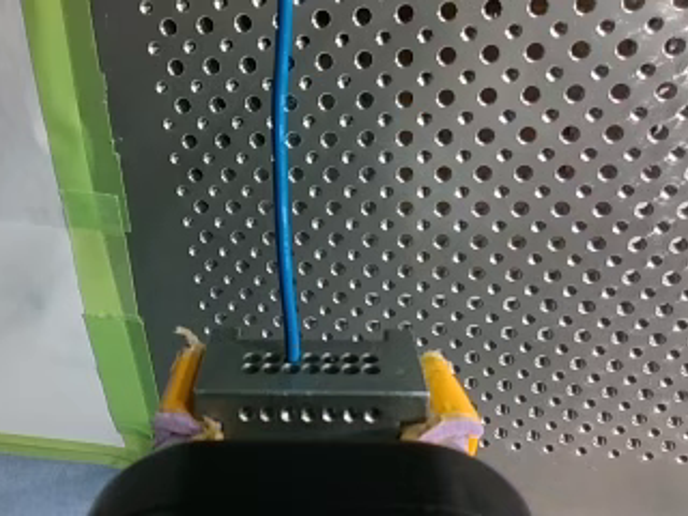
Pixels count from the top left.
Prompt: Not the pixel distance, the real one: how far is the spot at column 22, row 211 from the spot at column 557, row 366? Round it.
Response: 34 cm.

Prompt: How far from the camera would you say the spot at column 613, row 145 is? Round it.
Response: 32 cm.

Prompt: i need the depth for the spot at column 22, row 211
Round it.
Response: 39 cm.

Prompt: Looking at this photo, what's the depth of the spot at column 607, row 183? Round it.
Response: 33 cm.

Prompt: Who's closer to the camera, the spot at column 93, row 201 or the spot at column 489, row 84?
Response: The spot at column 489, row 84.

